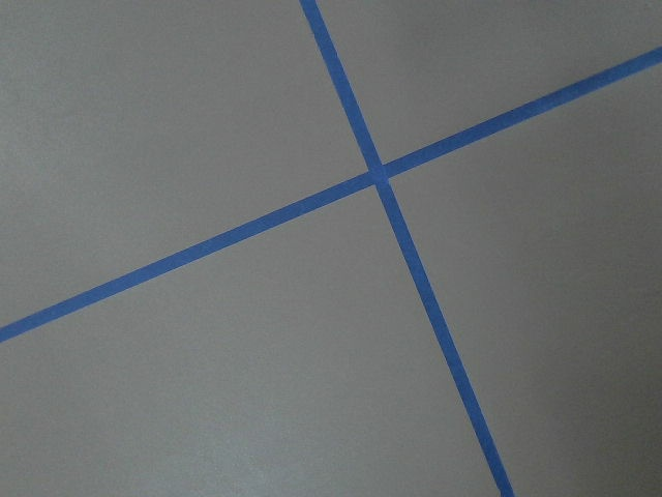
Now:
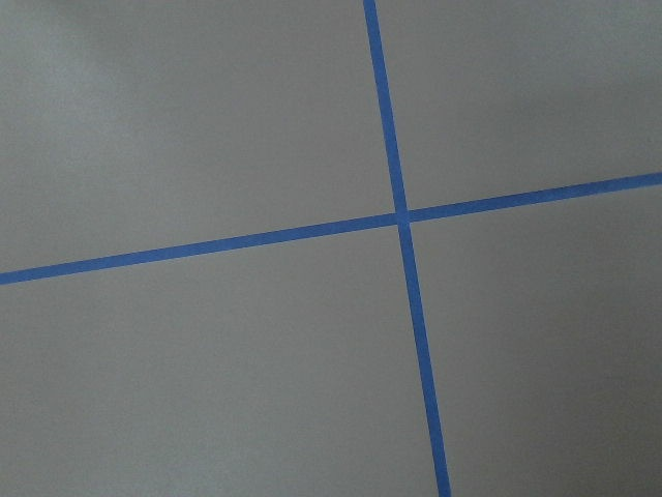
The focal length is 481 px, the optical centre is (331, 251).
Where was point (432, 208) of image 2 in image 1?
[410, 155]
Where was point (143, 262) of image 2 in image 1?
[97, 300]
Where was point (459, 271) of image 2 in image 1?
[457, 220]
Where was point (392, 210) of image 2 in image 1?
[365, 170]
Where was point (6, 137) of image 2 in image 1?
out of view
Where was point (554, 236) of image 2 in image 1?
[557, 152]
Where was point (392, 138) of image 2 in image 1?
[343, 82]
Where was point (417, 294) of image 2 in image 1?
[416, 257]
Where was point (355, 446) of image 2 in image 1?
[387, 435]
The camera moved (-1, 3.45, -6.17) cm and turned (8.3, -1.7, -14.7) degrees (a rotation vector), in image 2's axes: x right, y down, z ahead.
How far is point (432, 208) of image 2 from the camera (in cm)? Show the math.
Same point in image 1: (410, 155)
Lens distortion: small
Corrected for the turn = (410, 155) rotated by (-8.3, 1.7, 14.7) degrees = (436, 249)
Parallax in y = 249 − 208 = 41 px
Pixels from centre = 249 − 251 = -2 px
Depth = (focal length × move down − pixels from centre × move ahead) ÷ parallax = (481 × 3.45 − (-2) × (-6.17)) ÷ 41 = (1659.45 − 12.34) ÷ 41 = 1647.11 ÷ 41 = 40.2 cm
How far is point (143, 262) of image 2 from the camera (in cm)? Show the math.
Same point in image 1: (97, 300)
Lens distortion: small
Corrected for the turn = (97, 300) rotated by (-8.3, 1.7, 14.7) degrees = (97, 310)
Parallax in y = 310 − 262 = 48 px
Pixels from centre = 310 − 251 = 59 px
Depth = (focal length × move down − pixels from centre × move ahead) ÷ parallax = (481 × 3.45 − 59 × (-6.17)) ÷ 48 = (1659.45 − (-364.03)) ÷ 48 = 2023.48 ÷ 48 = 42.2 cm
